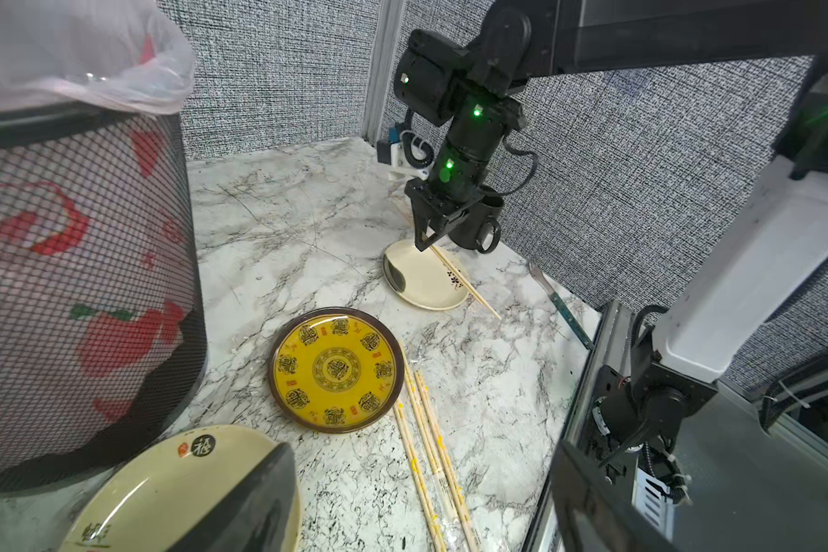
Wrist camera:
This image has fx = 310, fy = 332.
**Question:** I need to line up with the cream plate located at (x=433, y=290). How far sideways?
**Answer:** Right 0.026m.

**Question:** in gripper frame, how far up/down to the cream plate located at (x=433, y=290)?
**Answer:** Down 0.145m.

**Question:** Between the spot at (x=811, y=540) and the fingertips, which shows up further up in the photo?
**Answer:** The fingertips.

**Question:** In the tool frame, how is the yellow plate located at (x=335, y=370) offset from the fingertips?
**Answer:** Left 0.092m, down 0.154m, forward 0.205m.

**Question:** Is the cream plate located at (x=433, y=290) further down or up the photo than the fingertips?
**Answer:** Up.

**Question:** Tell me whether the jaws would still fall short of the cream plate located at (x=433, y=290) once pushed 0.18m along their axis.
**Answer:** Yes.

